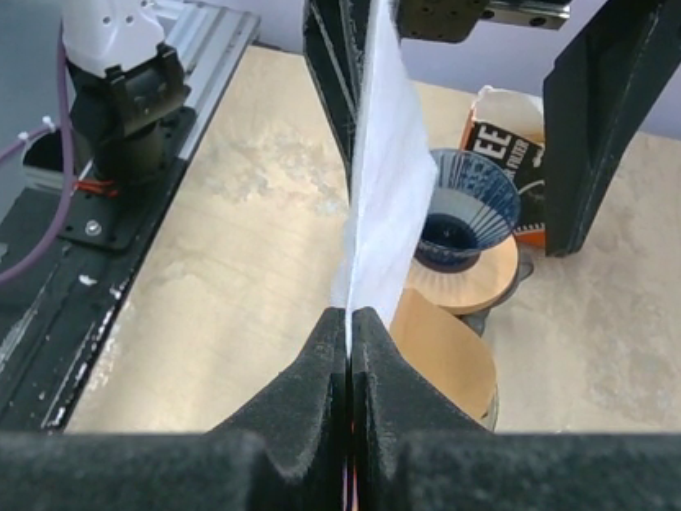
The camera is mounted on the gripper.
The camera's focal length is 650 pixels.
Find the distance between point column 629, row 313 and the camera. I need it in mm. 608
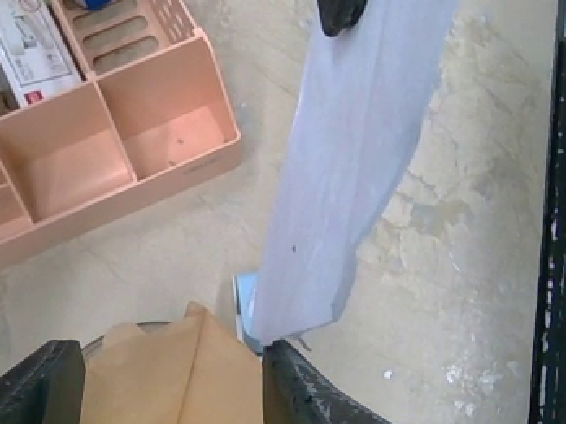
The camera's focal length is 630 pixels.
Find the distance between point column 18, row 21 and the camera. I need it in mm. 476
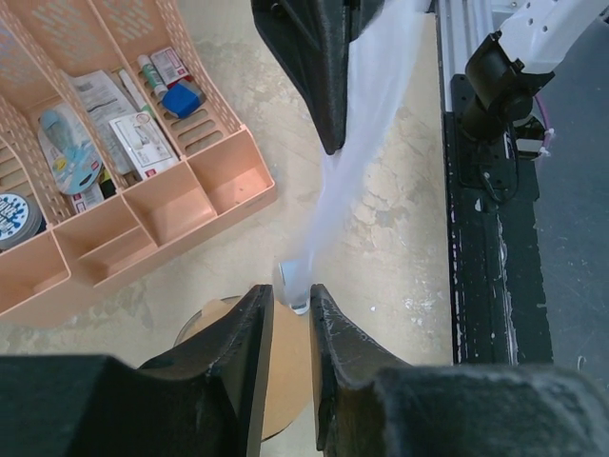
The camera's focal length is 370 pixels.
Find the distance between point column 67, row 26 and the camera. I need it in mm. 478
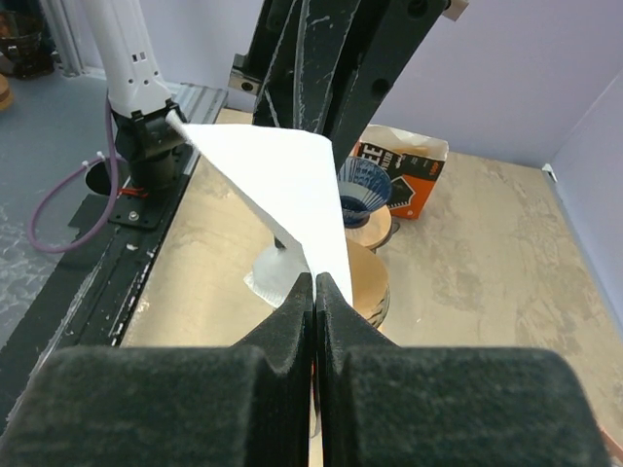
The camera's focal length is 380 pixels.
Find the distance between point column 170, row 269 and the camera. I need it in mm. 525
